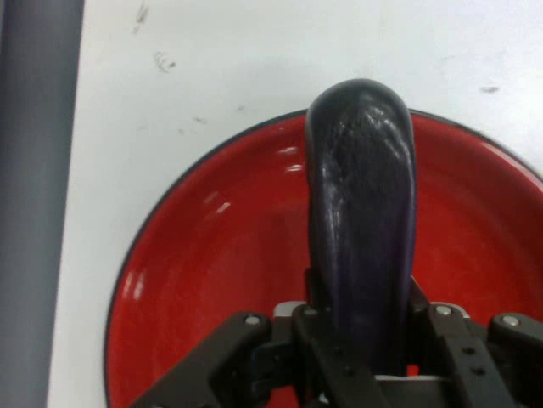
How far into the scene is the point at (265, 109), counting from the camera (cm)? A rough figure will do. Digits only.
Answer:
30
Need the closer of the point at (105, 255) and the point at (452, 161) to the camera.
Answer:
point at (452, 161)
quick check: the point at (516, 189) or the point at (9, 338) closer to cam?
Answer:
point at (516, 189)
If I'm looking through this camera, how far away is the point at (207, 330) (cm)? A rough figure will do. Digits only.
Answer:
29
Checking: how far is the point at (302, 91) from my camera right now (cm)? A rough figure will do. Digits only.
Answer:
30
